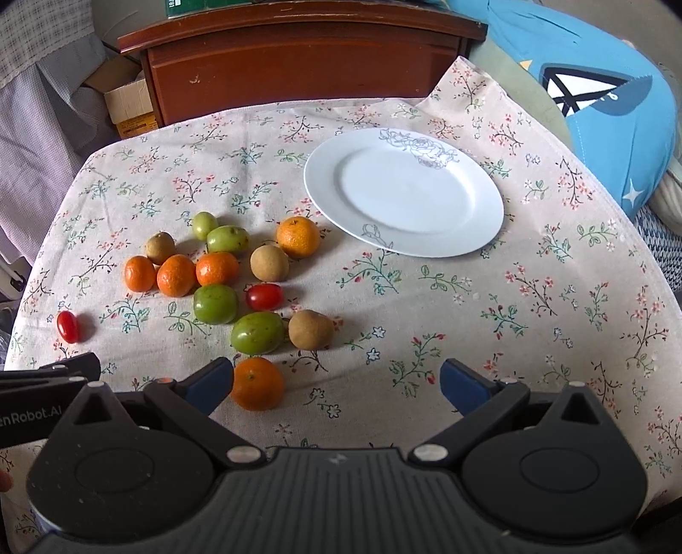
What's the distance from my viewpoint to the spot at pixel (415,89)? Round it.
Approximately 16 inches.
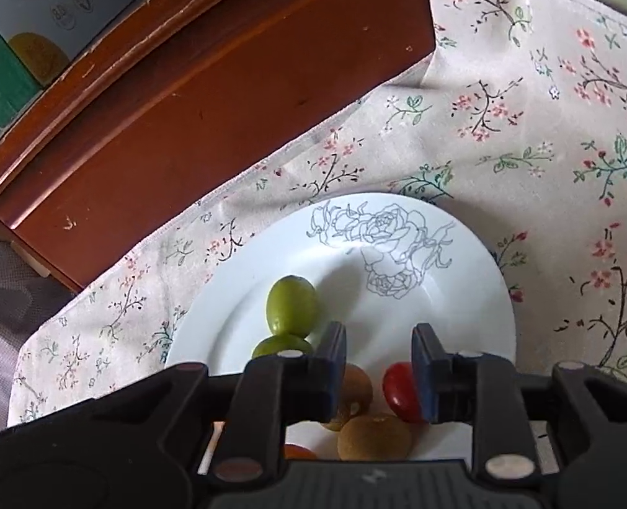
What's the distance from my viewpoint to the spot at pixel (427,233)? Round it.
Approximately 9 inches.
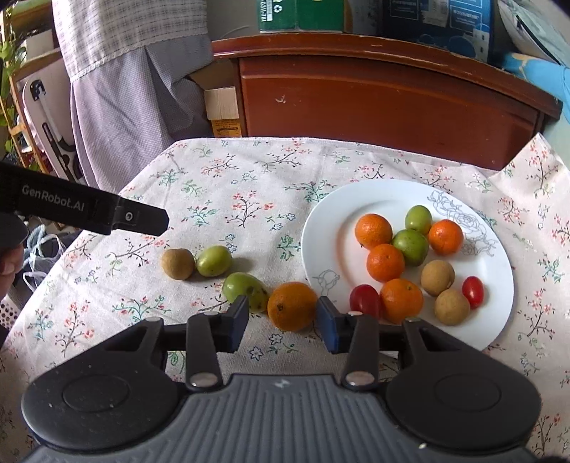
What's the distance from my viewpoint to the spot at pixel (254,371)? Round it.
Approximately 6 inches.
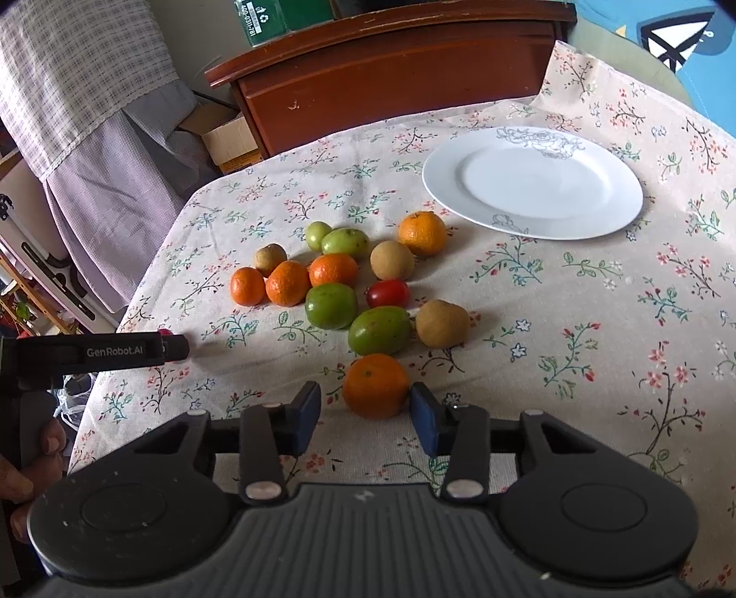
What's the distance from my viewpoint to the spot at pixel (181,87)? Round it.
Approximately 21 inches.
